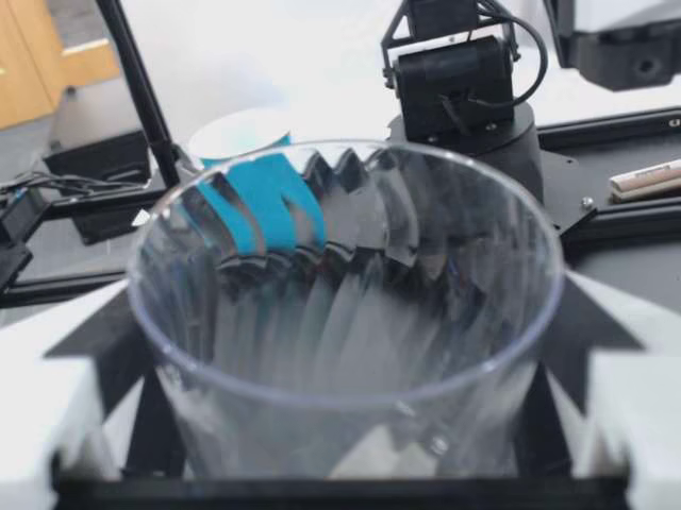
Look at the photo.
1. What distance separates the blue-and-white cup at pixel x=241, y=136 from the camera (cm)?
About 62.8 cm.
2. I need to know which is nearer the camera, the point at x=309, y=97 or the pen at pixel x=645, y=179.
The pen at pixel x=645, y=179.
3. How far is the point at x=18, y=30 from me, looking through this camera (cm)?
About 322.9 cm.
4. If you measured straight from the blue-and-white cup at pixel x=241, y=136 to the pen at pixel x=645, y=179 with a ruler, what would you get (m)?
About 0.361 m.
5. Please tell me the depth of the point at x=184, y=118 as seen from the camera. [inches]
About 30.5 in.
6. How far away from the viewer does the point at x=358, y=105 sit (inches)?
About 33.4 in.
